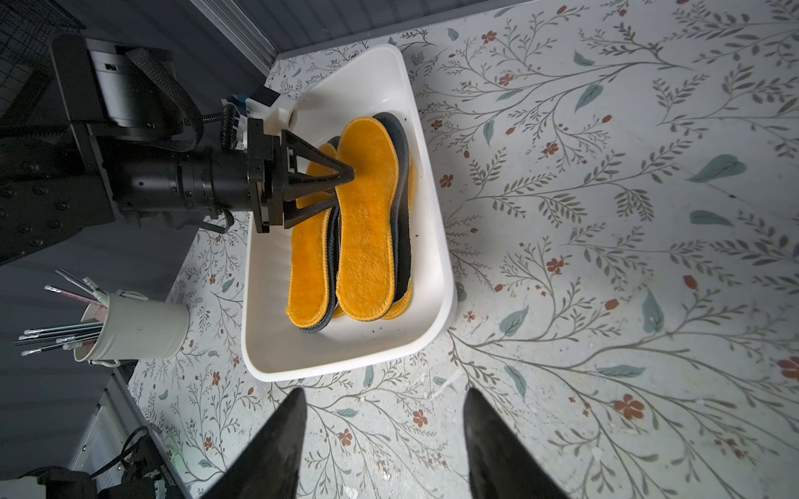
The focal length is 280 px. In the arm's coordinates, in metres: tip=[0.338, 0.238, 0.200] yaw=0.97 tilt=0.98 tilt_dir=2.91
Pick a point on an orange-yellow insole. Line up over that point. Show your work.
Orange-yellow insole: at (364, 288)
Where the gripper would land: (488, 390)
Error right in the image ~ -0.100 m
Error up in the image ~ 0.086 m
Image right, in the arm's axes = (cos(yaw), sin(yaw)) = (cos(0.97), sin(0.97)) = (0.565, 0.825)
Image up, in the arm's axes = (-sin(yaw), cos(yaw)) = (-0.825, 0.565)
Move = error right * image right + error up * image up = -0.100 * (0.565, 0.825) + 0.086 * (-0.825, 0.565) = (-0.127, -0.034) m
Goal = tip + move = (0.338, 0.238) + (-0.127, -0.034) = (0.211, 0.204) m
Distance to move = sqrt((-0.127)**2 + (-0.034)**2) = 0.131 m
Lined up before the move (within 0.02 m)? 0.131 >= 0.02, so no
